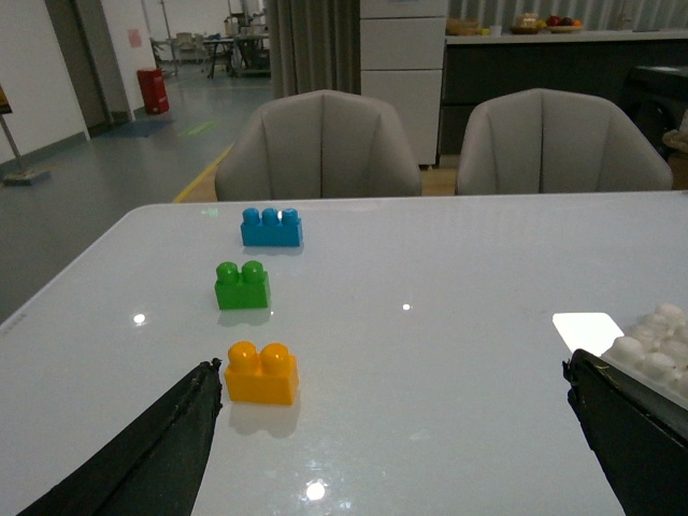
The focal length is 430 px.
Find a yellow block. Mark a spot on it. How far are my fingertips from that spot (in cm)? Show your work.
Where the fingertips would meet: pixel (381, 354), depth ≈ 10.2 cm
Yellow block: pixel (260, 373), depth ≈ 39.8 cm
Forward = object depth - fingertip depth = 39.8 - 10.2 = 29.6 cm
Right of the fingertips ≈ -8.6 cm
Down from the fingertips ≈ 8.0 cm
Total distance = sqrt(forward^2 + right^2 + down^2) = sqrt(29.6^2 + (-8.6)^2 + 8.0^2) = 31.8 cm
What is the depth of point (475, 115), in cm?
103.2
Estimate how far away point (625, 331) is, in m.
0.491
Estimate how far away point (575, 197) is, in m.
0.862
